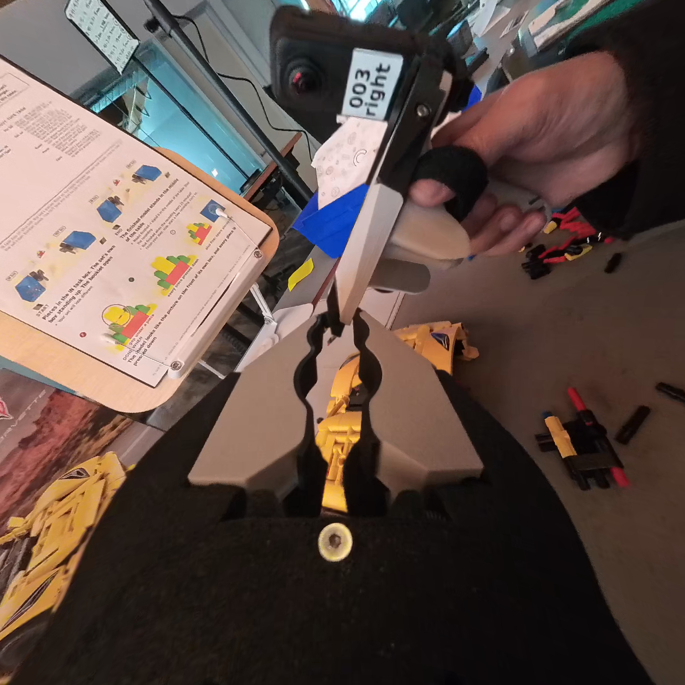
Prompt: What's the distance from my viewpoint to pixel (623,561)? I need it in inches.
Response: 5.3 inches.

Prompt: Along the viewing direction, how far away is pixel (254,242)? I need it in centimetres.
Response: 43.4 centimetres.

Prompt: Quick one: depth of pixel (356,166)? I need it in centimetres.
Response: 49.6 centimetres.

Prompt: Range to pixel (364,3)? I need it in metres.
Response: 4.545 metres.

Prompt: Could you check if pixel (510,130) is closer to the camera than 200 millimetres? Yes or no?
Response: Yes.

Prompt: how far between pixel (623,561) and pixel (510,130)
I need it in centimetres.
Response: 20.8 centimetres.

